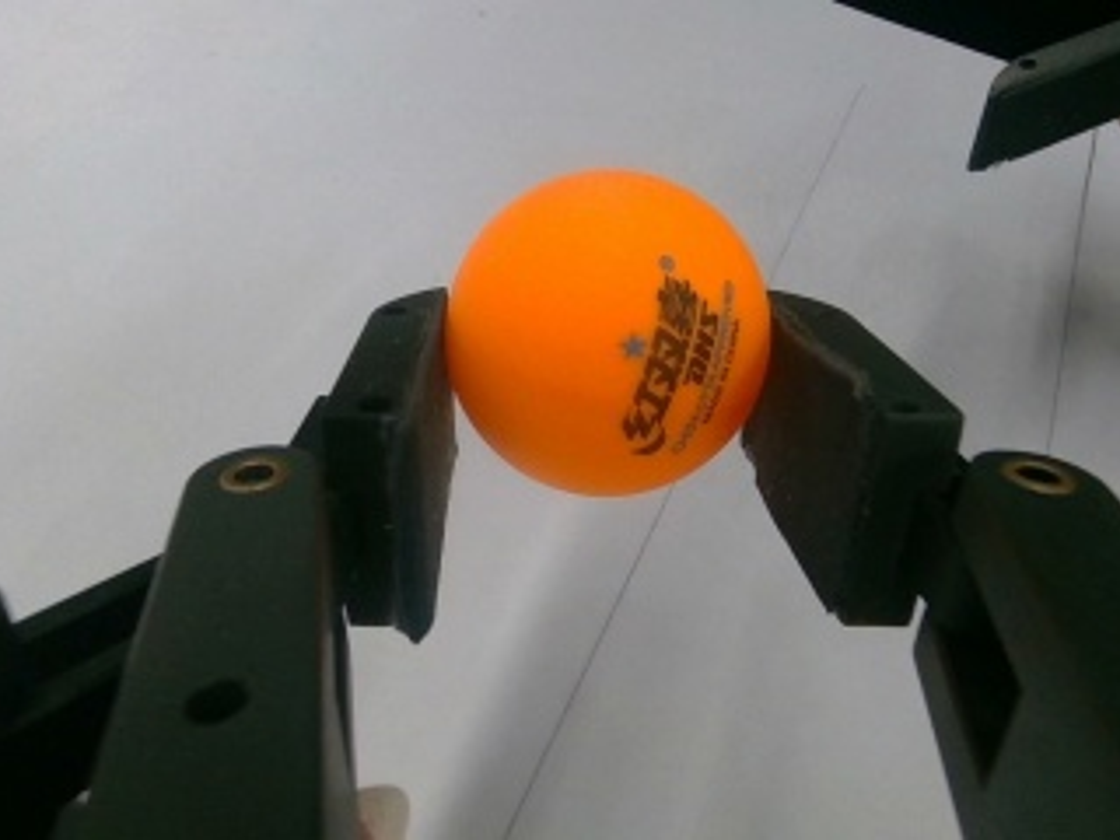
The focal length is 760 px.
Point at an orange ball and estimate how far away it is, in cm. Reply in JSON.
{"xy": [607, 320], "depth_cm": 7.1}
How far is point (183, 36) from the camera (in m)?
0.273
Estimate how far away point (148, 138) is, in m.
0.241
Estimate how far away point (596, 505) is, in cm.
18.8
